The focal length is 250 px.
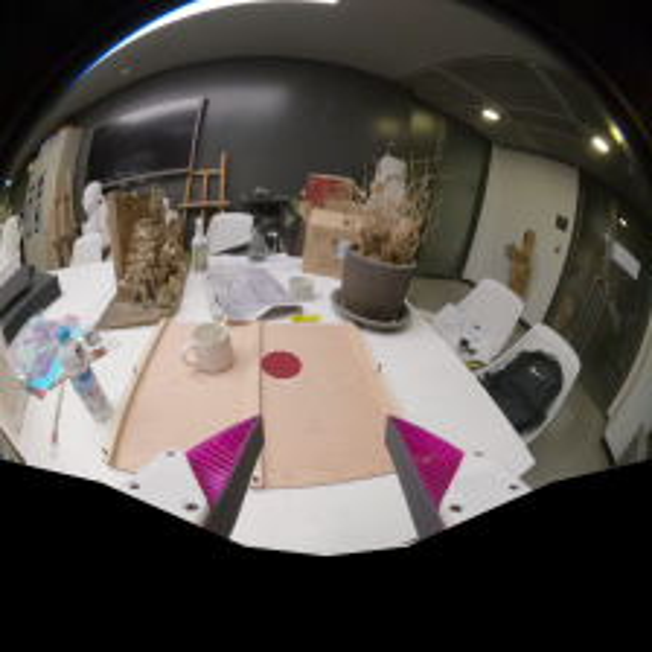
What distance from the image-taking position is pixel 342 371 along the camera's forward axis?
581 millimetres

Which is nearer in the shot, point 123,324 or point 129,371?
point 129,371

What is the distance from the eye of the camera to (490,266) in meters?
3.545

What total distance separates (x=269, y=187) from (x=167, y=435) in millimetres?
2557

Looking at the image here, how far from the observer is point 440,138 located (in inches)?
98.27

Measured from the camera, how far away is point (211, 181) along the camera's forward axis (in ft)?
6.836

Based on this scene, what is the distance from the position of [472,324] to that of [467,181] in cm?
312.7

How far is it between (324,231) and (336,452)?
827 millimetres

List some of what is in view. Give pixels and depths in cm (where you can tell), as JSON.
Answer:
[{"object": "small red disc", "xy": [283, 365], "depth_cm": 56.6}, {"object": "white cup", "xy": [208, 344], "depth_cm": 46.6}, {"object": "white table", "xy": [438, 379], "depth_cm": 60.2}, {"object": "black bag", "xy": [528, 388], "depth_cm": 79.5}, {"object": "large potted dried plant", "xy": [379, 280], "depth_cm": 69.1}, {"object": "clear plastic bottle", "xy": [85, 374]}]

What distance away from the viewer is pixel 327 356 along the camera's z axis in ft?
2.030

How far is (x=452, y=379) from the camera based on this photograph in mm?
609

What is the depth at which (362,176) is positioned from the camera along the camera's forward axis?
8.238ft

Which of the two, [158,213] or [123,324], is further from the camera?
[158,213]

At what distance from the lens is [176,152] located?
170.0 centimetres

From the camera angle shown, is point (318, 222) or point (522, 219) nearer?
point (318, 222)

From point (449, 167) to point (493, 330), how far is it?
297.3 cm

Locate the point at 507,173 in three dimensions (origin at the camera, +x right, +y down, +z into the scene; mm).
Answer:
(2945, -2473, 2725)

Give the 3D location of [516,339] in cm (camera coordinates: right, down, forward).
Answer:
(248.1, 19.1, 264.6)
